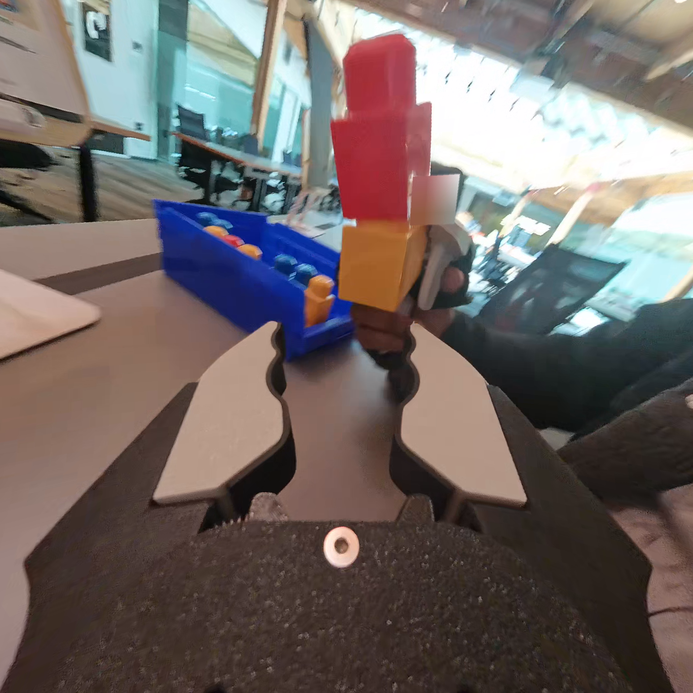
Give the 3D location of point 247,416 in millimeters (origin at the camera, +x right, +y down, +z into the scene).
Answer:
(-27, 19, 78)

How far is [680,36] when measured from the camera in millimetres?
3030

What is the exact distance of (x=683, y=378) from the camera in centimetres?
26.1

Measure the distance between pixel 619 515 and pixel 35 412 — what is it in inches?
18.60

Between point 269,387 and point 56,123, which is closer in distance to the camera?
point 269,387

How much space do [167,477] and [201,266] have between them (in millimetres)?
379

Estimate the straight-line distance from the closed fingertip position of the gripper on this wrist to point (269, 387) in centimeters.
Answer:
6.4

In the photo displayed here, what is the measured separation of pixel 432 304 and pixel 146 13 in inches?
276.07

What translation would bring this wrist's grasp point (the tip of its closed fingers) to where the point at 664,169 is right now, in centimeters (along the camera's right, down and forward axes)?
(487.5, -270.8, 431.0)

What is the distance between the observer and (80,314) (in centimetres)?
29.9

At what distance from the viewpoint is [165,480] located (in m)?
0.06

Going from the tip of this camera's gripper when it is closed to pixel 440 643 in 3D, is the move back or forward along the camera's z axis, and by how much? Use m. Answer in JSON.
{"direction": "back", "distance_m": 0.104}

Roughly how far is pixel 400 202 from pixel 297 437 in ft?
0.70

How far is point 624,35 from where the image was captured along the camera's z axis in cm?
324.8

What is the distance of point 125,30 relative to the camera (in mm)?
4126

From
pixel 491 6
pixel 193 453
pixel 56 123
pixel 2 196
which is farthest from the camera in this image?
pixel 491 6

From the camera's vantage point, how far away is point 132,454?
67 millimetres

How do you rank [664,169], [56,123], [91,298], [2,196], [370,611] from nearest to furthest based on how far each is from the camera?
[370,611], [56,123], [91,298], [2,196], [664,169]

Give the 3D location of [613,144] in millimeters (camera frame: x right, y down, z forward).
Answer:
(4273, -3223, 4648)

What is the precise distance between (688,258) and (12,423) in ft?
21.68

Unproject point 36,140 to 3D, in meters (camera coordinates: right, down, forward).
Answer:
(-0.263, -0.175, 0.247)

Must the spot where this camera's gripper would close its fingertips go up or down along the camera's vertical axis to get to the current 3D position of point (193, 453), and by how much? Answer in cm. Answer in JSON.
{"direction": "down", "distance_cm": 3.4}

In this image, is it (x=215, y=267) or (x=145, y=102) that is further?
(x=145, y=102)

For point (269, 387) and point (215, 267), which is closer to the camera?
point (269, 387)

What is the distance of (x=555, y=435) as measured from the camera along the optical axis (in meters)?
0.40

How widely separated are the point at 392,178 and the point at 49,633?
145 millimetres

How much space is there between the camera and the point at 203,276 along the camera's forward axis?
0.39 meters
